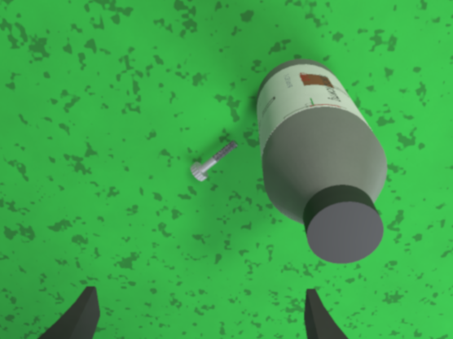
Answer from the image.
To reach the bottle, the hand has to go right.
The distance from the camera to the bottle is 193 millimetres.
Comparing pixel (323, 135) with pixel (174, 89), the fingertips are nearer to pixel (323, 135).
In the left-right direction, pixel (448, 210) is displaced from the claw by 179 millimetres to the right.
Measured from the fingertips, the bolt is 201 millimetres away.
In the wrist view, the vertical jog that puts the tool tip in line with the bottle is 12 millimetres up.
